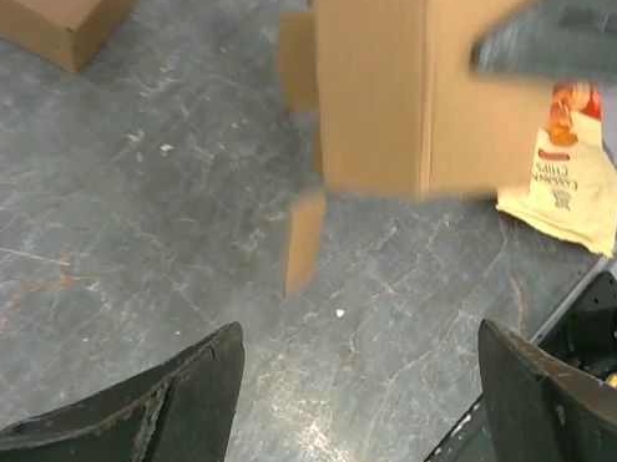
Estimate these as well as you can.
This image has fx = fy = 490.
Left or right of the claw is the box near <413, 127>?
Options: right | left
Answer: right
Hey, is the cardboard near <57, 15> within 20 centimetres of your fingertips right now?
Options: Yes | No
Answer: No
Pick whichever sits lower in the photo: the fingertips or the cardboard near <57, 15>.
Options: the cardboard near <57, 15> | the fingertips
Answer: the fingertips
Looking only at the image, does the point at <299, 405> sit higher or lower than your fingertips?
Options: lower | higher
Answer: lower
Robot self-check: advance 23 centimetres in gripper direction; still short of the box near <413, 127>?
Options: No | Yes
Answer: No
